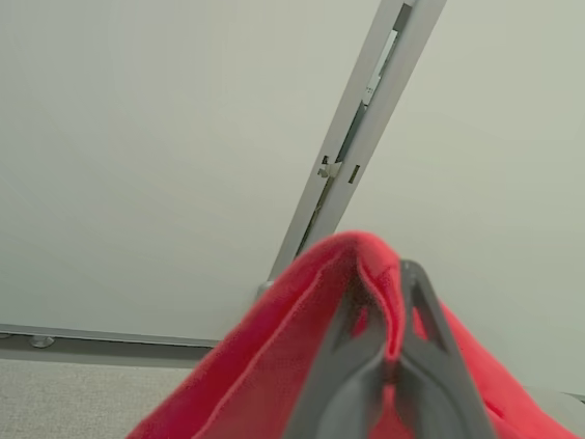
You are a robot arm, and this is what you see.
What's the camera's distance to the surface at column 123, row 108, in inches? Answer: 27.8
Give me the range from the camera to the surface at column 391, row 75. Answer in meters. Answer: 0.741
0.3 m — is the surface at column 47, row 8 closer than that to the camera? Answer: no
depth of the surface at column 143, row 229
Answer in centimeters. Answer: 81.4
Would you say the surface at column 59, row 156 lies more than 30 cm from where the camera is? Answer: yes
